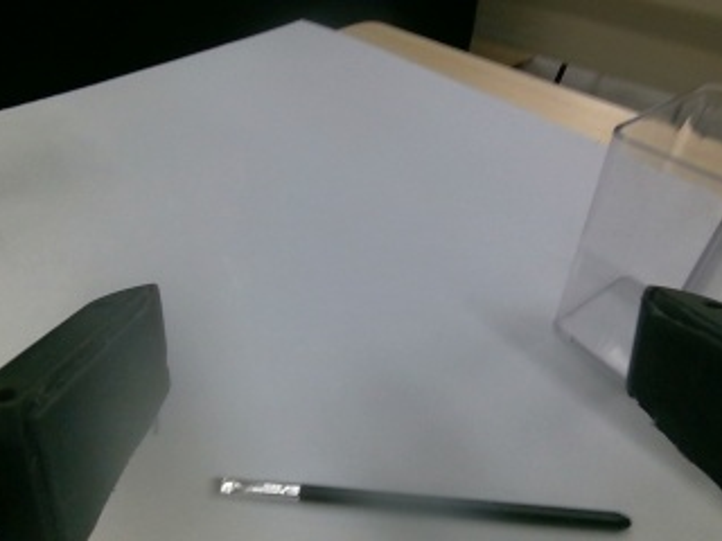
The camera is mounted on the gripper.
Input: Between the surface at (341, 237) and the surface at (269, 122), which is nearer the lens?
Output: surface at (341, 237)
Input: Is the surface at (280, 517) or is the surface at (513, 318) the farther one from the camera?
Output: surface at (513, 318)
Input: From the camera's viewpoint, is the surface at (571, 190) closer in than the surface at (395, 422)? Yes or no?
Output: no
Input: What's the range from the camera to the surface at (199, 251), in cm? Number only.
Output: 28.8
